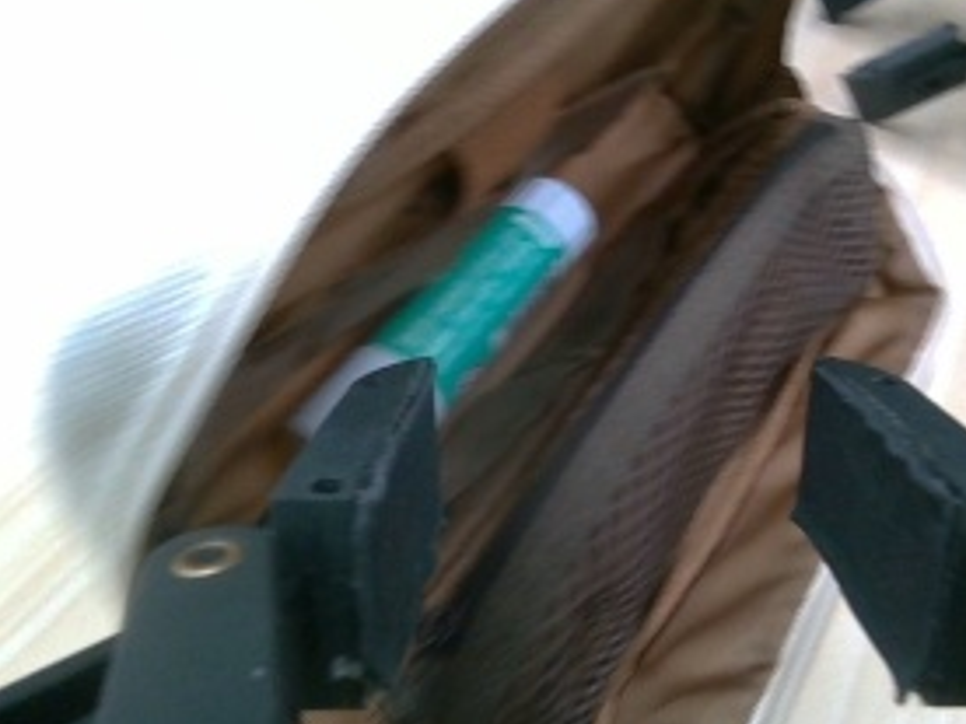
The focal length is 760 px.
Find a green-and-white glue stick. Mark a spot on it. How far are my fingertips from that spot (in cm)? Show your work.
Where the fingertips would meet: pixel (614, 418), depth ≈ 11.4 cm
Green-and-white glue stick: pixel (449, 327), depth ≈ 18.1 cm
Forward = object depth - fingertip depth = 18.1 - 11.4 = 6.7 cm
Right of the fingertips ≈ -3.3 cm
Down from the fingertips ≈ -1.7 cm
Distance = √(forward² + right² + down²) = √(6.7² + (-3.3)² + (-1.7)²) = 7.7 cm
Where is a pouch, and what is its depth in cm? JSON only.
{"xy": [617, 585], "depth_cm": 14.5}
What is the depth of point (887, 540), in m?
0.081
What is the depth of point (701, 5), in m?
0.225
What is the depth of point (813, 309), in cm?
19.6
